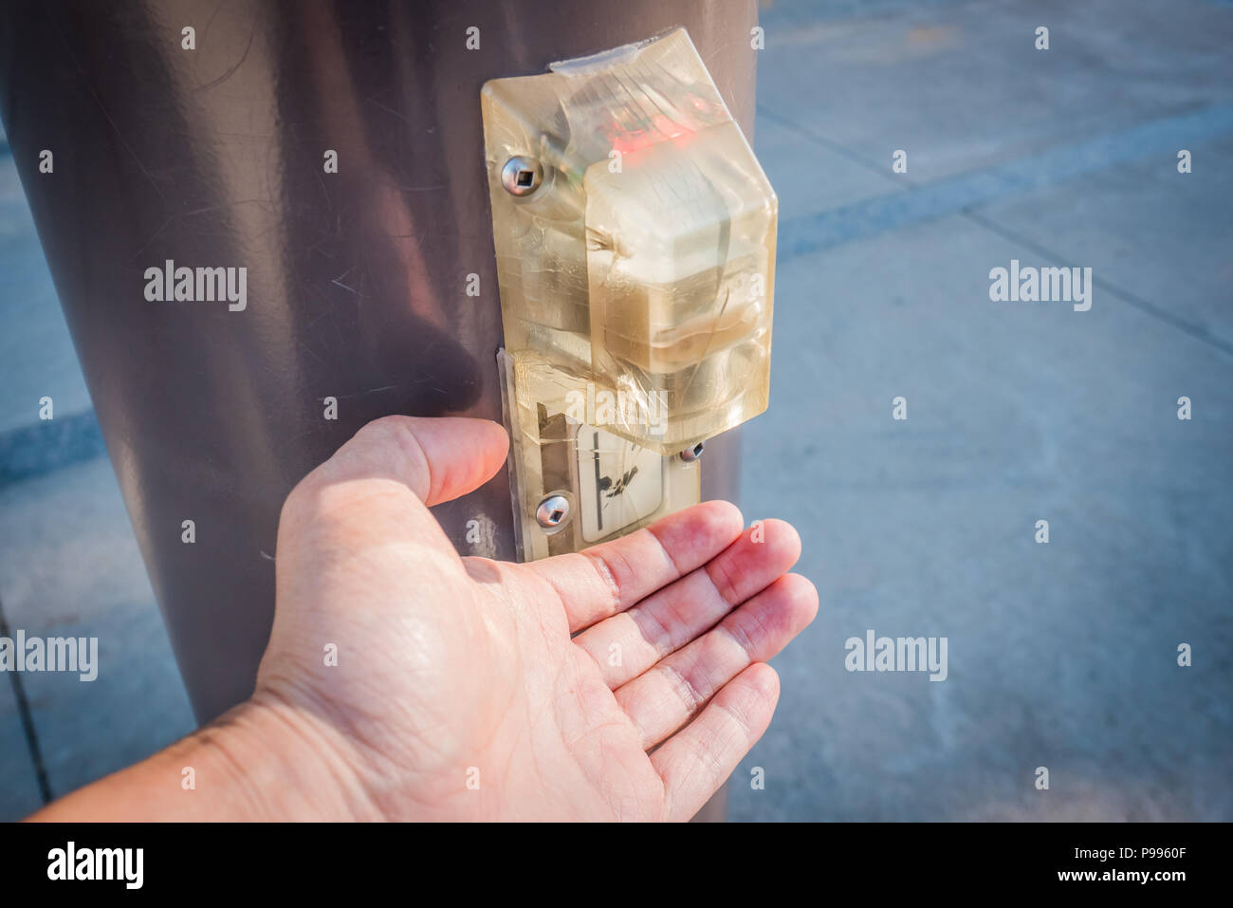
Let me check the distance from the yellowed plastic casing located at (625,280) to the point at (221,125). Use inches.
=> 5.7
Please report the distance between the lens and the yellowed plastic casing. Use inches.
=> 21.5
Please determine how far apart the point at (264,589) and the point at (678,284) are. Use inches.
=> 8.4
distance from camera to the point at (221,125) (inches)?
=> 20.9
